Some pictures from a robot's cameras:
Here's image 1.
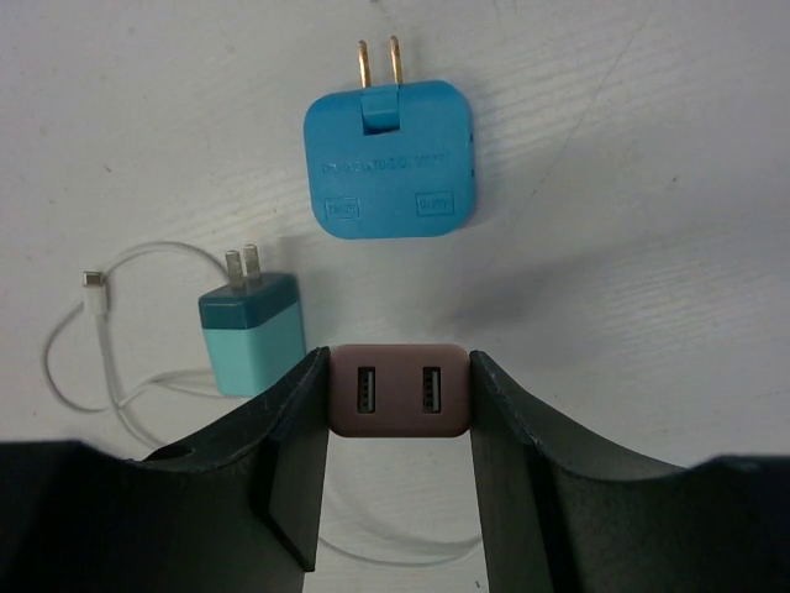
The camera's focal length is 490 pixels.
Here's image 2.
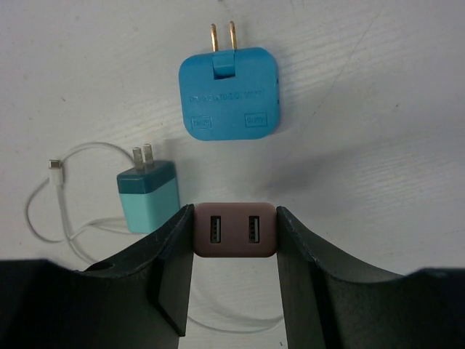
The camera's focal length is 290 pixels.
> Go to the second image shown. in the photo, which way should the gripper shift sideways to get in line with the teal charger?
Left
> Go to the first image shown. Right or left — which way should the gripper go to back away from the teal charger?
Right
